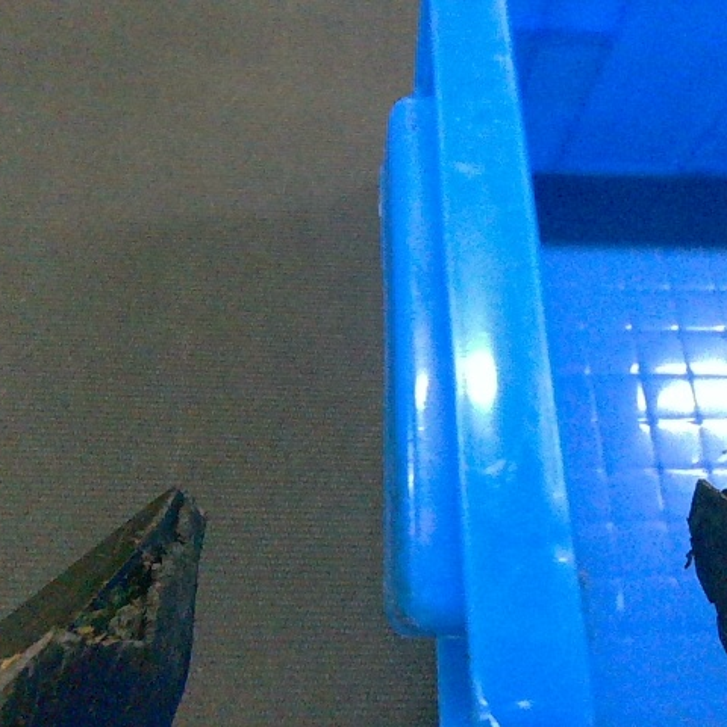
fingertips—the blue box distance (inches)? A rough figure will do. 10 in
